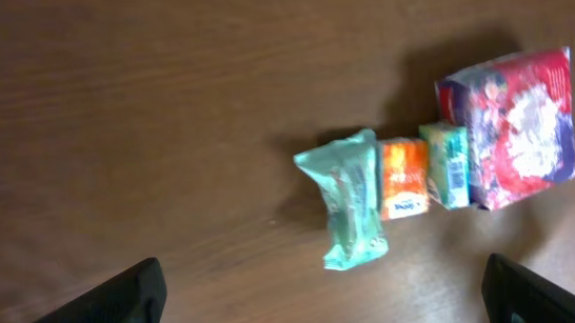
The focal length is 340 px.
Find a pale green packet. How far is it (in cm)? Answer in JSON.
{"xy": [340, 163], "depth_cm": 30.3}
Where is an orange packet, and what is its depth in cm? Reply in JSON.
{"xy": [403, 153], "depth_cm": 32.3}
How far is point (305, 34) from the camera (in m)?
0.31
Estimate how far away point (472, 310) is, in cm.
41.4
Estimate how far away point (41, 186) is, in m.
0.28
